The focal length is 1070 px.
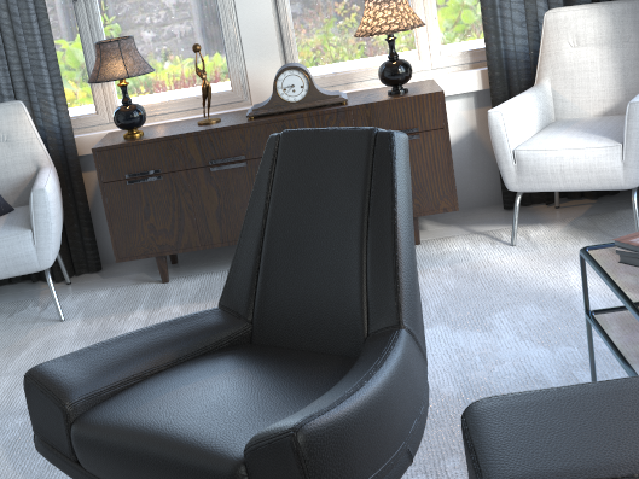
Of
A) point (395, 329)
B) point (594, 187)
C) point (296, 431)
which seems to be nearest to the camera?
point (296, 431)

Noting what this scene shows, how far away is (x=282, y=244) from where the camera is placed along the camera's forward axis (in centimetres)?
252

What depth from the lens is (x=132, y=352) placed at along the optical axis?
2431 millimetres

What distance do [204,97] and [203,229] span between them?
0.54 metres

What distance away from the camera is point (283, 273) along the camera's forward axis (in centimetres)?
252

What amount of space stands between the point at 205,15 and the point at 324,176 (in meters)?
2.31

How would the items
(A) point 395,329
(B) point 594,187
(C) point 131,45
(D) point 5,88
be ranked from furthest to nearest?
(D) point 5,88 > (C) point 131,45 > (B) point 594,187 > (A) point 395,329

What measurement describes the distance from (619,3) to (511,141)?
72 centimetres

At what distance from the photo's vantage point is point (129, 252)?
14.2ft

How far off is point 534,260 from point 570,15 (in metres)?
1.04

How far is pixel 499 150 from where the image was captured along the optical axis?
4049 millimetres

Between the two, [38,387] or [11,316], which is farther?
[11,316]

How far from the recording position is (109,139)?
4361 millimetres

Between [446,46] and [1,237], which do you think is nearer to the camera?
[1,237]

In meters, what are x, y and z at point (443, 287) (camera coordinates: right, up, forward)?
(0.44, -0.17, 3.81)

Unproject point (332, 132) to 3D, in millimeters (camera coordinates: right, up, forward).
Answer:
(29, 248, 2473)

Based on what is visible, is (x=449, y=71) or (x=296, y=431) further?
(x=449, y=71)

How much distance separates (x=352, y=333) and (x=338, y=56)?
8.03 ft

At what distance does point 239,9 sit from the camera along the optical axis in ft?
14.9

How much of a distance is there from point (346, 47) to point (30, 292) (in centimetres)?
173

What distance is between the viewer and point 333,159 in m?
2.46

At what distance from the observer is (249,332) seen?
2567 millimetres

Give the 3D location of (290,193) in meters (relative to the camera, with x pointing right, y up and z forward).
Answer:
(-0.07, 0.11, 2.52)
